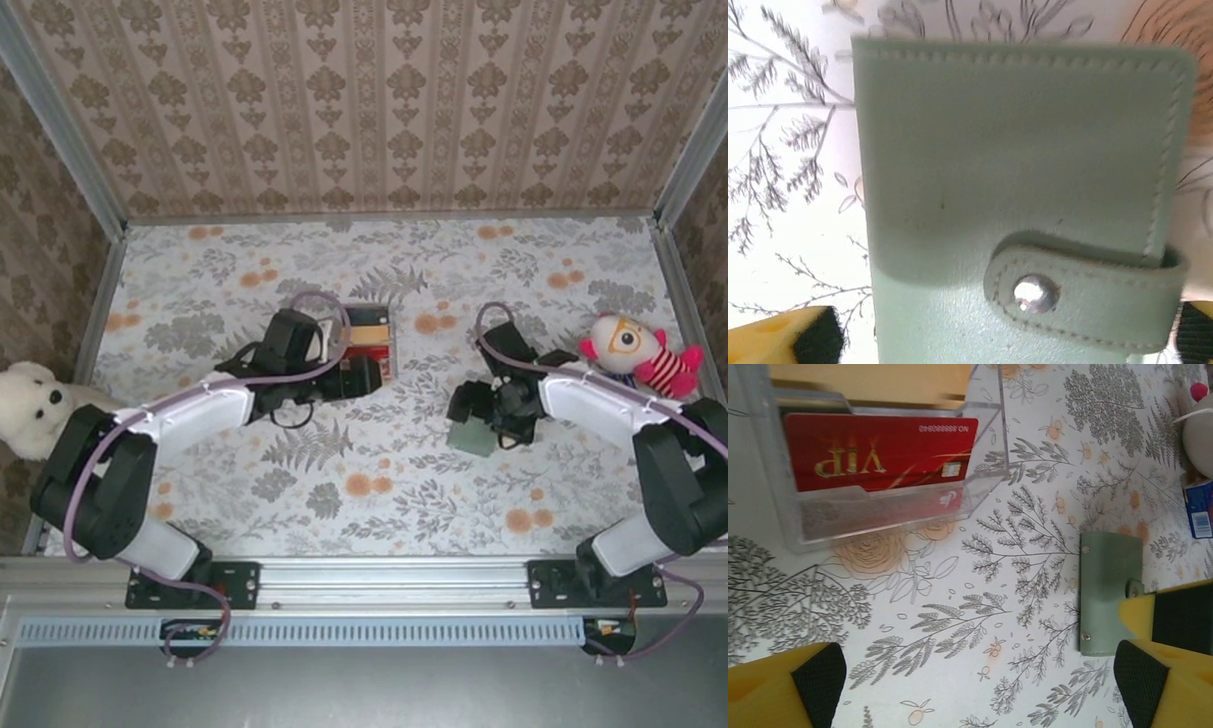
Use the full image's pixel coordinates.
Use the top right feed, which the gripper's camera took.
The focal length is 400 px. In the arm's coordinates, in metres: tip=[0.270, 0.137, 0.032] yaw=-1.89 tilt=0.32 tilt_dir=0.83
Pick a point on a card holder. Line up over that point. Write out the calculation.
Card holder: at (1013, 220)
Spot straight below the gripper: (1009, 322)
Gap right in the picture ≈ 0.000 m
Gap up in the picture ≈ 0.026 m
Picture right, in the arm's axes = (cos(yaw), sin(yaw)) = (cos(-1.89), sin(-1.89)) = (-0.314, -0.949)
Picture up, in the arm's axes = (-sin(yaw), cos(yaw)) = (0.949, -0.314)
Move = gap right × picture right + gap up × picture up = 0.000 × (-0.314, -0.949) + 0.026 × (0.949, -0.314) = (0.025, -0.008) m
New position = tip + move = (0.270, 0.137) + (0.025, -0.008) = (0.295, 0.129) m
Length of the move = √(0.025² + (-0.008)²) = 0.026 m
Already lined up (within 0.02 m)? 0.026 ≥ 0.02, so no
